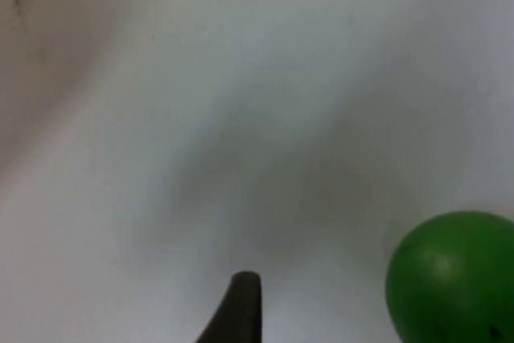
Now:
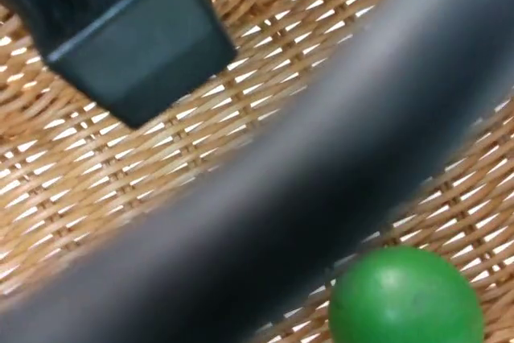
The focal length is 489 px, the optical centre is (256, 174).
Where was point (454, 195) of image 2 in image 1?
out of view
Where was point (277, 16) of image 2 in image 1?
out of view
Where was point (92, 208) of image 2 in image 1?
out of view
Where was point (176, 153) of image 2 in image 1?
out of view
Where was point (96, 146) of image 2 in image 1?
out of view
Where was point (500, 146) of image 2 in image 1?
out of view
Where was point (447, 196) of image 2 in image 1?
out of view
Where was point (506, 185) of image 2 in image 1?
out of view
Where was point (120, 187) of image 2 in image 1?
out of view
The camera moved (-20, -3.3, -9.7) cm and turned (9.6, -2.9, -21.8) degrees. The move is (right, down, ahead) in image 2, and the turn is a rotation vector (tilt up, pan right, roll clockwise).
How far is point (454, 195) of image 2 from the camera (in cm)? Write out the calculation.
Match in image 1: out of view, so can't triangulate
Depth ≈ 24.3 cm
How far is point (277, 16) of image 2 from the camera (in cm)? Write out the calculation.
Match in image 1: out of view, so can't triangulate
Depth ≈ 26.1 cm
